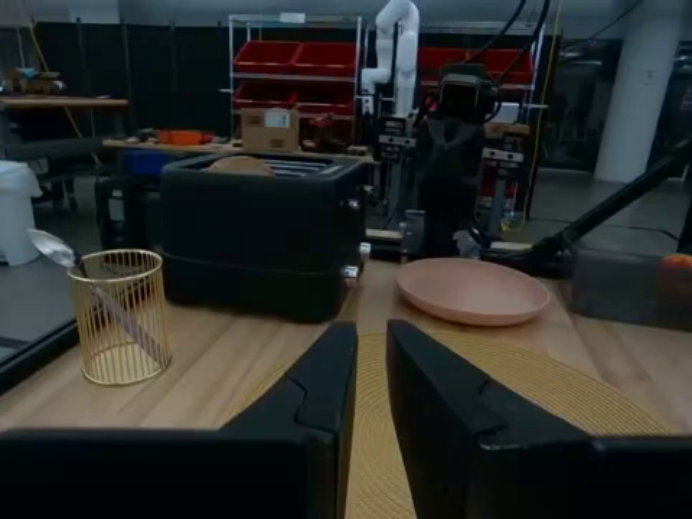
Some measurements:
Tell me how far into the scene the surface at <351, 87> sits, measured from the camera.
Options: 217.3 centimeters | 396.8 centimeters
396.8 centimeters
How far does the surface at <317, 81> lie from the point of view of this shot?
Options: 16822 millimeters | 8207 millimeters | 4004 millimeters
4004 millimeters
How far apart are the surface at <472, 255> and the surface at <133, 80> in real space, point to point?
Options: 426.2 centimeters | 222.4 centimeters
426.2 centimeters
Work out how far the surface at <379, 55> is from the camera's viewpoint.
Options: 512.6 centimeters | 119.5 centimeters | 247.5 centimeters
247.5 centimeters
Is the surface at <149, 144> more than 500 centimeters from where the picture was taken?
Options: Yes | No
No
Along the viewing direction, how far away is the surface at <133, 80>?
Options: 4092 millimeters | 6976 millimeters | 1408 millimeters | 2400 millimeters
4092 millimeters
